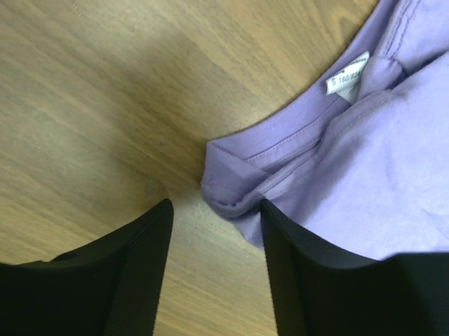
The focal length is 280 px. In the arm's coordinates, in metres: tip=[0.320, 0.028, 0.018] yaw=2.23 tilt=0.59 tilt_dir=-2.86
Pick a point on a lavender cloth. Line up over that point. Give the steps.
Lavender cloth: pixel (358, 173)
Going straight down, the gripper lands at: (215, 201)
Gap right in the image ~ 0.074 m
Gap up in the image ~ 0.015 m
Image right, in the arm's axes = (cos(yaw), sin(yaw)) = (cos(2.23), sin(2.23)) = (-0.612, 0.790)
Image up, in the arm's axes = (-sin(yaw), cos(yaw)) = (-0.790, -0.612)
Move = gap right * image right + gap up * image up = 0.074 * (-0.612, 0.790) + 0.015 * (-0.790, -0.612) = (-0.057, 0.049) m
Target = tip + move = (0.320, 0.028) + (-0.057, 0.049) = (0.263, 0.077) m
Length of the move = sqrt((-0.057)**2 + 0.049**2) = 0.075 m
Already lined up (within 0.02 m)? 0.075 >= 0.02, so no
